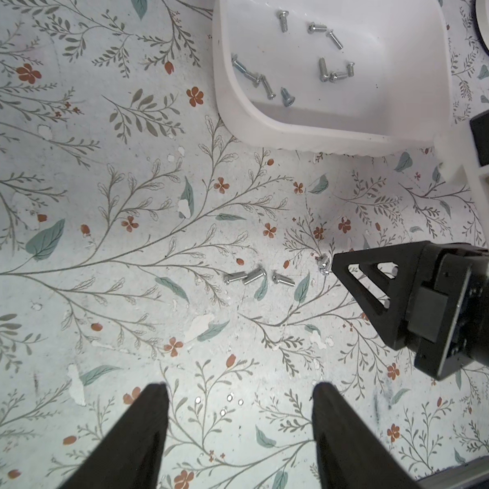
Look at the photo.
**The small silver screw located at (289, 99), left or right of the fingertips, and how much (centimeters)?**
Right by 4.5 centimeters.

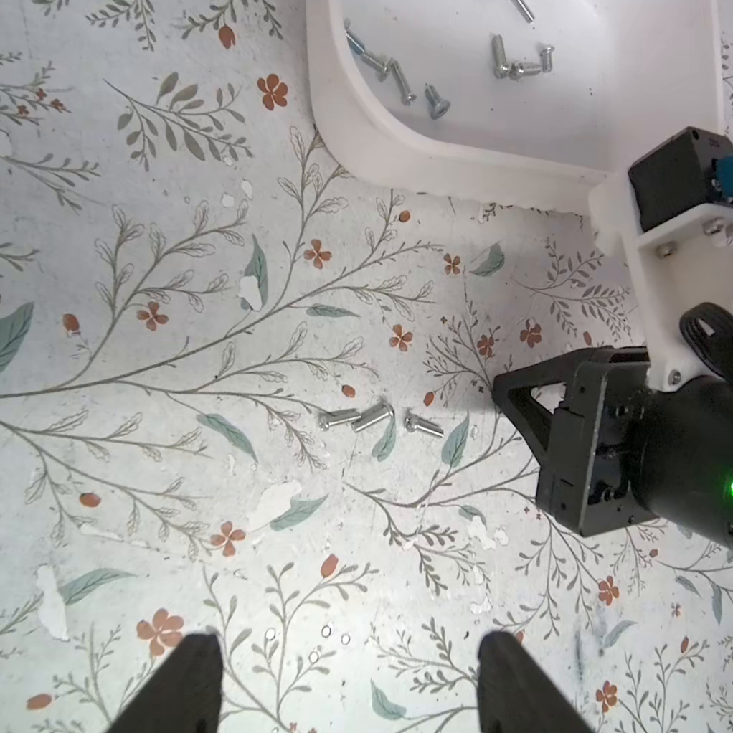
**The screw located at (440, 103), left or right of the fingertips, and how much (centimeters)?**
Right by 4.7 centimeters.

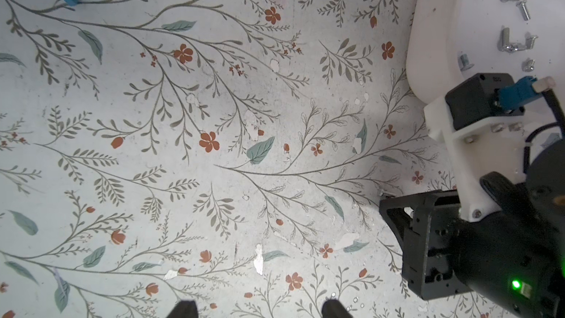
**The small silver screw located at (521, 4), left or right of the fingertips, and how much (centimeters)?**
Right by 28.9 centimeters.

